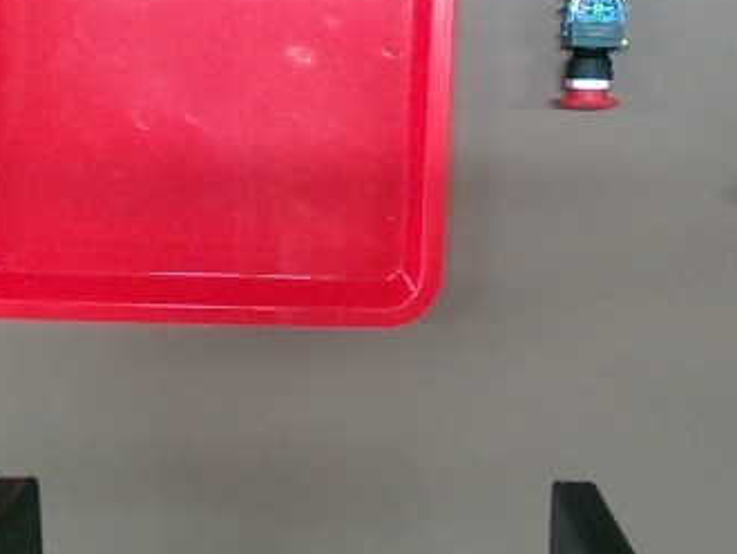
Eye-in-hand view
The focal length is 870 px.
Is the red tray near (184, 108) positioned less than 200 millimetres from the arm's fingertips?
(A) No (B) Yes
A
